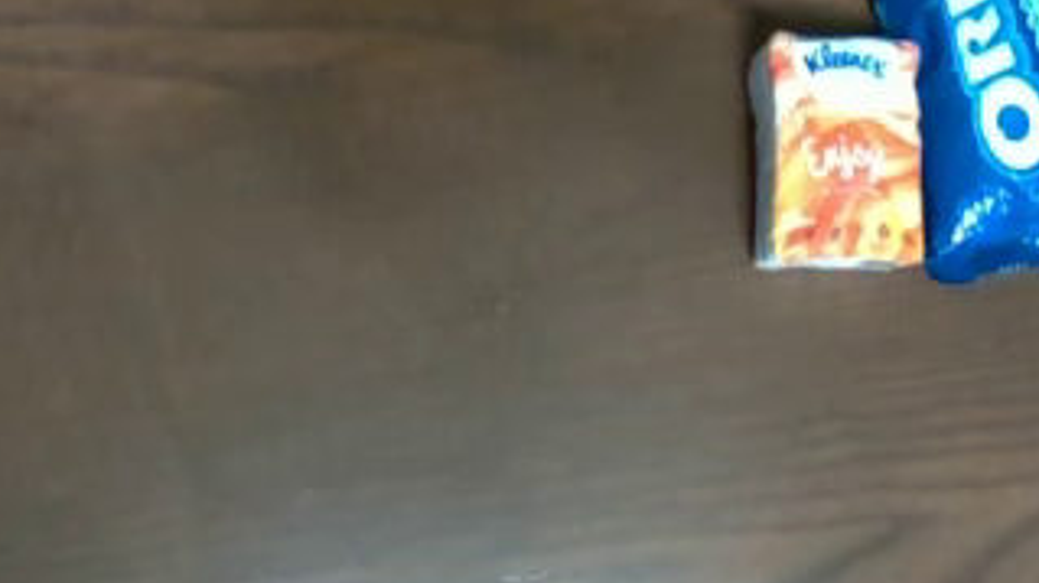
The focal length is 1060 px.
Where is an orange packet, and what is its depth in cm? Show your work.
Pixel: (828, 86)
Edge pixels: (834, 39), (838, 267)
Span in the image = √((838 - 834)² + (267 - 39)²) = 228 px
True span ≈ 7.1 cm
Depth = focal length · true span / span in the image = 1060 · 7.1 / 228 = 33.0 cm
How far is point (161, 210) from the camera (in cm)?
33.9
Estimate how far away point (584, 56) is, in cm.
35.5
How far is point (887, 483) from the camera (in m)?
0.38
